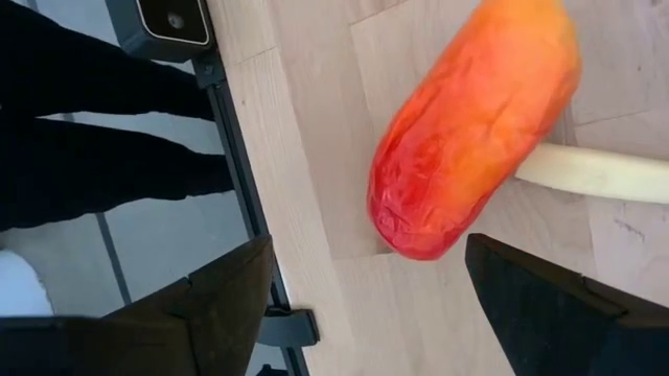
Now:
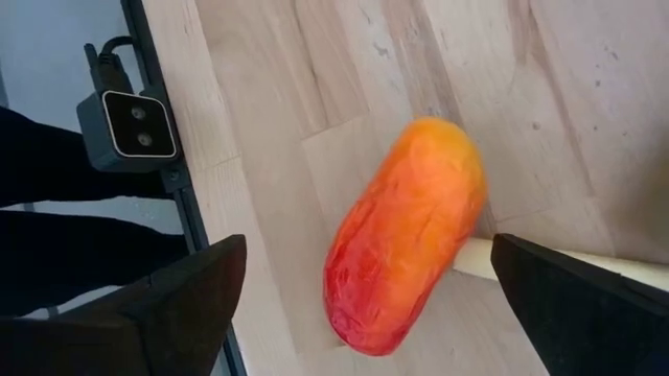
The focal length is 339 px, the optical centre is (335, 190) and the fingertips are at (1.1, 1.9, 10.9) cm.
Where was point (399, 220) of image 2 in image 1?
[469, 107]
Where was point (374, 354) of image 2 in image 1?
[420, 258]
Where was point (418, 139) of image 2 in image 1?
[503, 6]
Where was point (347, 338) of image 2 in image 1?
[392, 240]
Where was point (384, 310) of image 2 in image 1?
[438, 209]
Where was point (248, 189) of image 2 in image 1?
[287, 83]
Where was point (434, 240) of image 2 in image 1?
[508, 132]
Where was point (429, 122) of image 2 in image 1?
out of view
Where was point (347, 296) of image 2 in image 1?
[397, 194]
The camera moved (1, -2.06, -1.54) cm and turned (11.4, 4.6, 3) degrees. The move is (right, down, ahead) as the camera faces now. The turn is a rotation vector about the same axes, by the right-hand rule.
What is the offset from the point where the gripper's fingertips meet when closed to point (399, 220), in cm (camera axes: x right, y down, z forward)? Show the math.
Match in image 1: (469, 107)
Lens distortion: small
Without the rotation = (469, 107) rotated by (-11.4, -4.6, -3) degrees = (432, 172)
Disparity in y = 172 - 220 = -48 px
Pixels from centre = 172 - 190 = -18 px
Depth = (focal length · move down - pixels from centre · move ahead) / disparity = (339 · (-2.06) - (-18) · (-1.54)) / (-48) = (-698.34 - 27.72) / (-48) = -726.06 / (-48) = 15.1 cm
Right of the camera = (x - centre x) · depth / focal length = (399 - 335) · 15.1 / 339 = 2.9 cm
Down from the camera = (y - centre y) · depth / focal length = (220 - 190) · 15.1 / 339 = 1.3 cm
From the fingertips = (right, down, depth) - fingertips = (2.9, 1.3, 15.1) - (1.1, 1.9, 10.9) = (1.8, -0.6, 4.2) cm
Would closing now pinch that exact spot? no
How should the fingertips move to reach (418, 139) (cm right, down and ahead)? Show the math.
Match in image 1: (503, 6)
Lens distortion: small
Without the rotation = (503, 6) rotated by (-11.4, -4.6, -3) degrees = (451, 83)
Disparity in y = 83 - 139 = -56 px
Pixels from centre = 83 - 190 = -107 px
Depth = (focal length · move down - pixels from centre · move ahead) / disparity = (339 · (-2.06) - (-107) · (-1.54)) / (-56) = (-698.34 - 164.78) / (-56) = -863.12 / (-56) = 15.4 cm
Right of the camera = (x - centre x) · depth / focal length = (418 - 335) · 15.4 / 339 = 3.8 cm
Down from the camera = (y - centre y) · depth / focal length = (139 - 190) · 15.4 / 339 = -2.3 cm
From the fingertips = (right, down, depth) - fingertips = (3.8, -2.3, 15.4) - (1.1, 1.9, 10.9) = (2.7, -4.2, 4.5) cm
Would closing now pinch that exact spot? no
